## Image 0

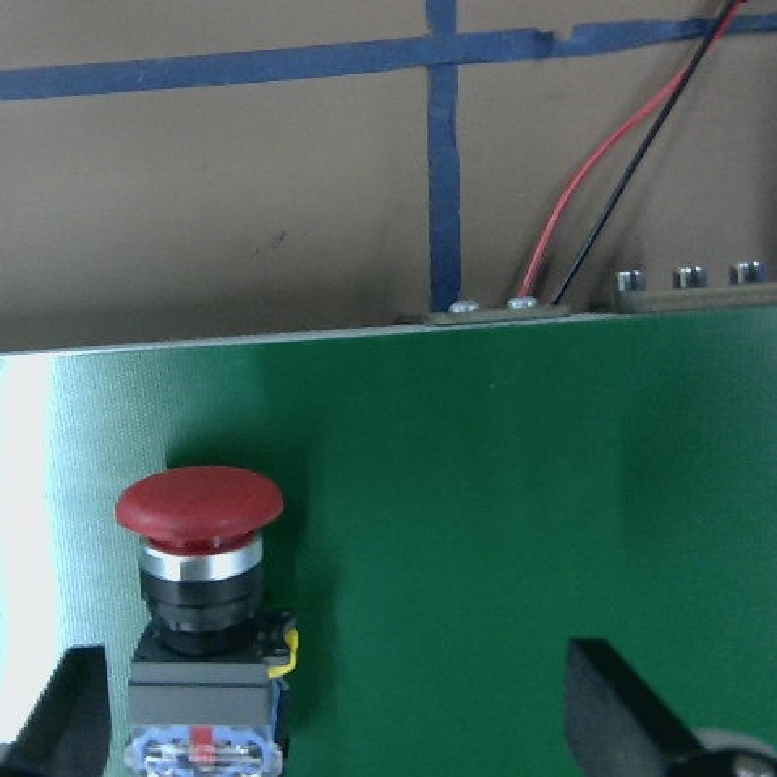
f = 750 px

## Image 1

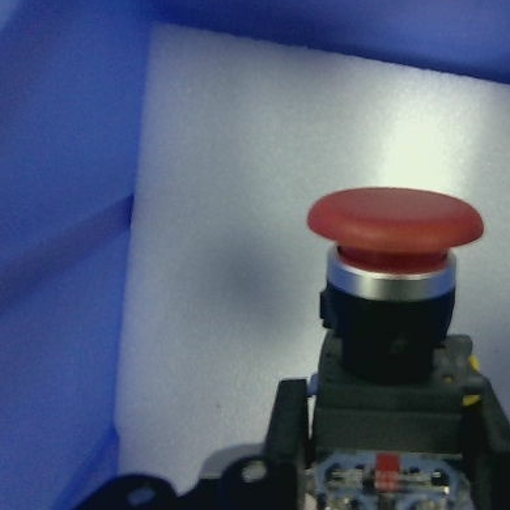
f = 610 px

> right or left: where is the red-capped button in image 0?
left
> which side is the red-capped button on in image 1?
right
